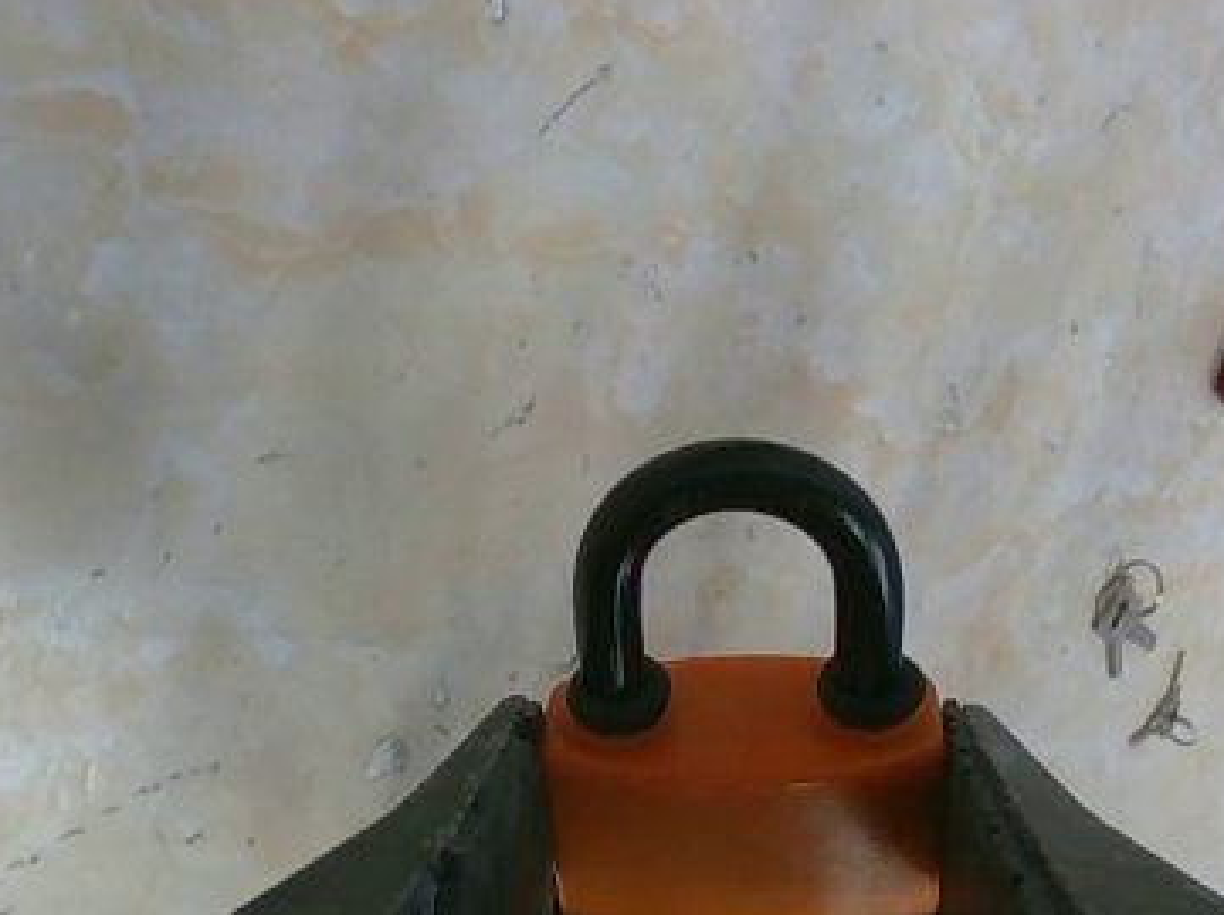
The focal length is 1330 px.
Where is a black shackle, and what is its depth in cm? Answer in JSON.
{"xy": [873, 682], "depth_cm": 13.3}
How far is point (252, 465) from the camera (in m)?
0.202
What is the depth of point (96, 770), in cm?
19.7
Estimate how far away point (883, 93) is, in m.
0.287
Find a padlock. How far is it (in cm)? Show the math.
Location: (751, 798)
Opposite edges: (544, 746), (940, 741)
Size in pixels = √((940 - 544)² + (746 - 741)²) = 396 px
Physical size ≈ 4.0 cm
Distance from the camera = focal length × physical size / size in pixels = 1330 × 4.0 / 396 = 13.4 cm
